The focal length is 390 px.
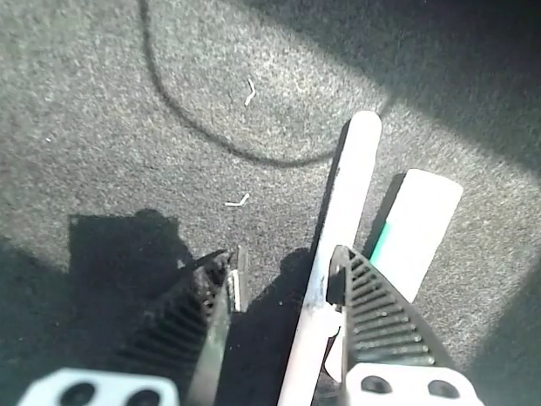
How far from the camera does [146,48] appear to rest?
13.9 centimetres

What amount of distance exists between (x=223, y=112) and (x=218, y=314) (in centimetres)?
7.4

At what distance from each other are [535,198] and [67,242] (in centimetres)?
18.3

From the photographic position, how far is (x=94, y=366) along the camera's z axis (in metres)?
0.08

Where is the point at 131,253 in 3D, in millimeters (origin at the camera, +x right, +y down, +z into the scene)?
(-52, 19, 148)

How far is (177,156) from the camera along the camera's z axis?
0.14 m

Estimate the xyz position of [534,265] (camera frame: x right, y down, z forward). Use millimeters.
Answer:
(110, 26, 167)

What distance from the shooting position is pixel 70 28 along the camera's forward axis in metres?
0.14

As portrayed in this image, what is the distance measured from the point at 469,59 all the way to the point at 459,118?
22 mm

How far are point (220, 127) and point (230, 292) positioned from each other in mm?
60

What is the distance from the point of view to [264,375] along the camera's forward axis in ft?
0.53

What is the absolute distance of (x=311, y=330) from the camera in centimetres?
15.1

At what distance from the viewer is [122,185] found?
0.14 meters

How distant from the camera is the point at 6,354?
0.14 metres

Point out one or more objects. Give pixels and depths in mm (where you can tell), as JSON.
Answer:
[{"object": "green band", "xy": [413, 230]}, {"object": "white pen", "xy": [348, 213], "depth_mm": 150}]
